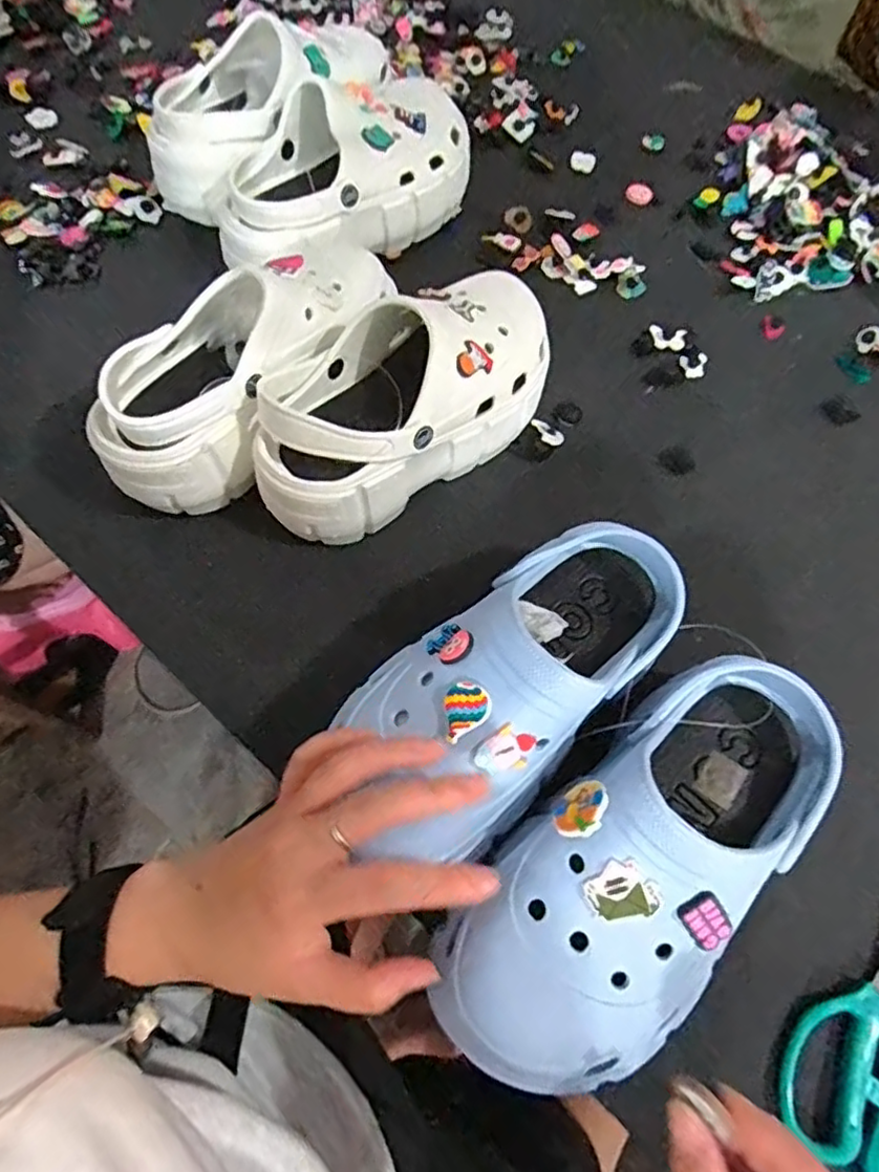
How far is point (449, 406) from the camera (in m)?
0.415
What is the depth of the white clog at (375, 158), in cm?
56.5
